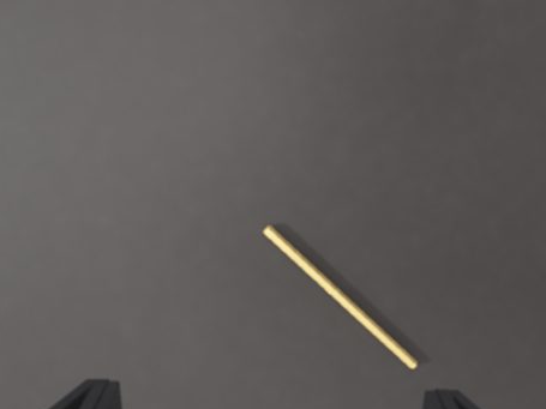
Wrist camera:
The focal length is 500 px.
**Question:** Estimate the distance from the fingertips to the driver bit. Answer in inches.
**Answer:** It measures 4.4 in.

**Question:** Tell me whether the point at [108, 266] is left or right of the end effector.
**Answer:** That's left.

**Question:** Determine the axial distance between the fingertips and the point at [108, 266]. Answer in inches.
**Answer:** About 4.1 in, forward only.

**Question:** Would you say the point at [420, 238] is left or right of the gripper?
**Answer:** The point at [420, 238]? right.

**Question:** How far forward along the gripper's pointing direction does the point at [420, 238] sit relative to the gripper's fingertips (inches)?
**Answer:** Still 4.2 in.

